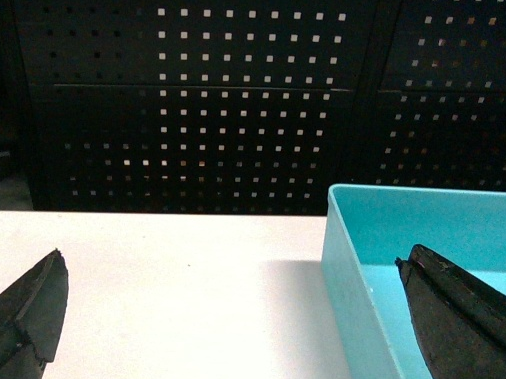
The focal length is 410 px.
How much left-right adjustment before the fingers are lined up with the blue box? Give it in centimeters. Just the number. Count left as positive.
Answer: -10.8
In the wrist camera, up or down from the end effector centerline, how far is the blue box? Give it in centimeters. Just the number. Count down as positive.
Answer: 15.0
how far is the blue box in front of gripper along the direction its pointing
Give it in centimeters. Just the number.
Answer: 9.1
